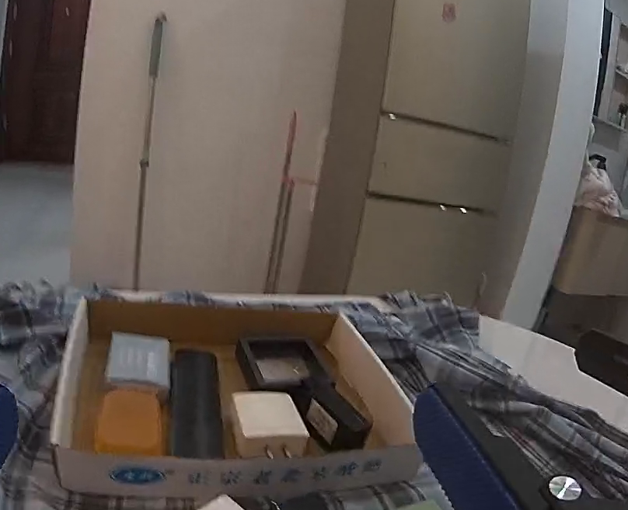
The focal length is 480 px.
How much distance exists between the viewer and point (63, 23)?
342.8 centimetres

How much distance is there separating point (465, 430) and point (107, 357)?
30.8 cm

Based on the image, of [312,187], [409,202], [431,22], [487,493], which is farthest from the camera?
[312,187]

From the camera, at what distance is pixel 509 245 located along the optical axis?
6.101 feet

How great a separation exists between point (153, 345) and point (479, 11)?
4.724ft

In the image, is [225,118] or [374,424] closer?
[374,424]

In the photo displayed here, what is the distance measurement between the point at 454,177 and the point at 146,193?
109.5 cm

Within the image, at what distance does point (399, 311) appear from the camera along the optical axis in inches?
23.07

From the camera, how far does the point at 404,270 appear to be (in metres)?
1.570

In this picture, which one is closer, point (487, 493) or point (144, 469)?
point (487, 493)

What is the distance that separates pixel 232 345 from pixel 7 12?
4.437 metres

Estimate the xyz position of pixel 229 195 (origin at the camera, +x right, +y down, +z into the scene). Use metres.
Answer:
(-0.317, -0.227, 1.782)

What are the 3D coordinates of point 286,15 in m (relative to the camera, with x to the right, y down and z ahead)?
(-0.071, -0.890, 1.621)

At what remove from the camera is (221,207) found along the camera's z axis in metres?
1.788

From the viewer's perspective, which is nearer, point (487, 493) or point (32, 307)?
point (487, 493)

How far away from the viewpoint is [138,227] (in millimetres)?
1714

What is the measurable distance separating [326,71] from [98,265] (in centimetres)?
116.6

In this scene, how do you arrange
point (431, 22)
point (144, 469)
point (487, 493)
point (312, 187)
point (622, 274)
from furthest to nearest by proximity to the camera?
point (622, 274) → point (312, 187) → point (431, 22) → point (144, 469) → point (487, 493)

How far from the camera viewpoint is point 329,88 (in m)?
1.763

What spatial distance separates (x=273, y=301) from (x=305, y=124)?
1345mm

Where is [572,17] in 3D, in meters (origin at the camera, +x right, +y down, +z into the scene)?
(1.064, -0.895, 1.509)

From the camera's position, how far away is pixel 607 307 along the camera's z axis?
253.5 cm

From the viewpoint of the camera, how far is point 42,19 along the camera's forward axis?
3.357 metres
